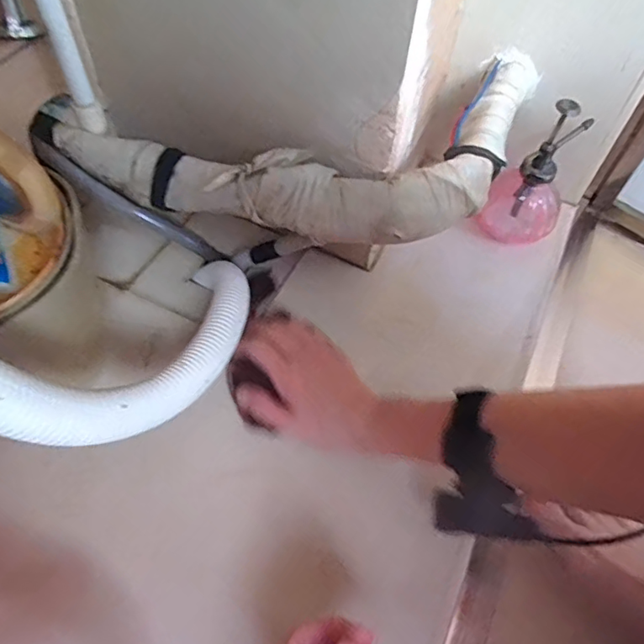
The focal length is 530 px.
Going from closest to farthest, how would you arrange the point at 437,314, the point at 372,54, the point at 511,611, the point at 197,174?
the point at 372,54 < the point at 511,611 < the point at 197,174 < the point at 437,314

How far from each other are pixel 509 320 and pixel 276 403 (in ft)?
0.85

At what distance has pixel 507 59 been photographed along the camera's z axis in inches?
21.39

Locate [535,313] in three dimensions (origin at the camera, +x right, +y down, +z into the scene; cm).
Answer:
(22.2, -0.9, 55.4)

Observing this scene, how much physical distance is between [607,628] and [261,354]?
0.35 m

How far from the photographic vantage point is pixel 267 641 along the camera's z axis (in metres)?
0.40

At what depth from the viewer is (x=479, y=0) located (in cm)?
53.3

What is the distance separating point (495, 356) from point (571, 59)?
315 millimetres

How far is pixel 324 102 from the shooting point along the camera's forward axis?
1.456 feet

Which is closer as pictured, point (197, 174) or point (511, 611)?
point (511, 611)

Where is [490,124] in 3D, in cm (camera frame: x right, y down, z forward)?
(16.1, -18.8, 50.7)

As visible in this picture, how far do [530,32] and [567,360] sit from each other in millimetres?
341

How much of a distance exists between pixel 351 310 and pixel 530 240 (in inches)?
8.93

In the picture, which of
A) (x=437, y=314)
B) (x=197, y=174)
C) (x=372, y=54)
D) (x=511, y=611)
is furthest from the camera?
(x=437, y=314)

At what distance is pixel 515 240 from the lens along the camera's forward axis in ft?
1.99

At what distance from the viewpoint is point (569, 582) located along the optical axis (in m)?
0.42

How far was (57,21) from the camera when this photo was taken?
0.45 meters

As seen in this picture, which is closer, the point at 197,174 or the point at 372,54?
the point at 372,54

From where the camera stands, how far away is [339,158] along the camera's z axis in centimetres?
48.1

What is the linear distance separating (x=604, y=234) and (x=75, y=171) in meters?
0.62

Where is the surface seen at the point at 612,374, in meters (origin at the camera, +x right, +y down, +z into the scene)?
(0.301, 0.054, 0.551)

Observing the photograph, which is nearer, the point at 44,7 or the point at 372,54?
the point at 372,54

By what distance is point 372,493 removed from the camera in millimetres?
451
